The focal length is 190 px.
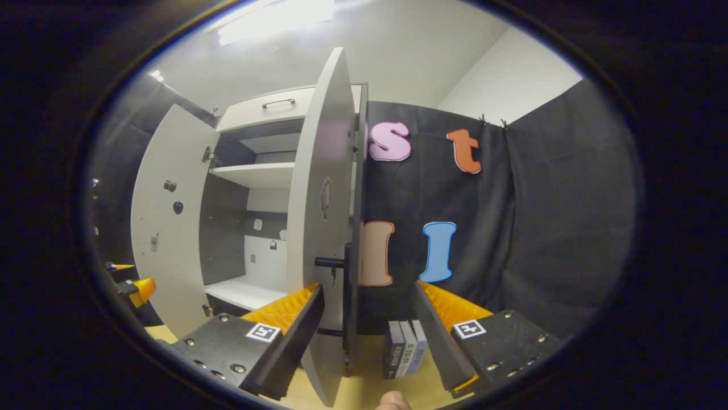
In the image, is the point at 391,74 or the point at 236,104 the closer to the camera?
the point at 236,104

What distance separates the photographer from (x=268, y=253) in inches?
26.94

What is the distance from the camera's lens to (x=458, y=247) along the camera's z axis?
75.1cm

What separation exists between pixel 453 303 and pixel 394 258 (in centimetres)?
66.0

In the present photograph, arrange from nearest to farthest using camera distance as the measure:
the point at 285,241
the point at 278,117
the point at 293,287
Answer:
the point at 293,287, the point at 278,117, the point at 285,241

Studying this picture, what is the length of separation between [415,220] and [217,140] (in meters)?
0.84

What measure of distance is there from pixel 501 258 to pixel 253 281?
118.2 centimetres

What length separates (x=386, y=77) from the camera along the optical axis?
1.38 metres

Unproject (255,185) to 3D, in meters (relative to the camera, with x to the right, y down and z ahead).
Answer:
(-0.443, -0.111, 0.646)

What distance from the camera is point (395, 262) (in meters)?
0.74

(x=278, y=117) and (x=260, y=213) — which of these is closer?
(x=278, y=117)

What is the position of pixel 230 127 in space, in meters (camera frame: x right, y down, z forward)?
(-0.440, -0.303, 0.423)

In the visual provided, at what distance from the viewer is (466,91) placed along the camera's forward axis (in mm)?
1171

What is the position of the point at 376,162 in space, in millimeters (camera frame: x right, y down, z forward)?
(49, -222, 738)

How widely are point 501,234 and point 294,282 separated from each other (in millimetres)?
959

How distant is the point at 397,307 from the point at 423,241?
14.84 inches

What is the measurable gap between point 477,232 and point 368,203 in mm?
537

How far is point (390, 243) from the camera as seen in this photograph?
0.73 m

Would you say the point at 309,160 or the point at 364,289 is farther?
the point at 364,289

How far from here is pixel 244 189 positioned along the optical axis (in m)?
0.67

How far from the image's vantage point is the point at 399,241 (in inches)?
29.01

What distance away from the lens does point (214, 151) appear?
43.2 centimetres

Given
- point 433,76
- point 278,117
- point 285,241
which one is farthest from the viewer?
point 433,76
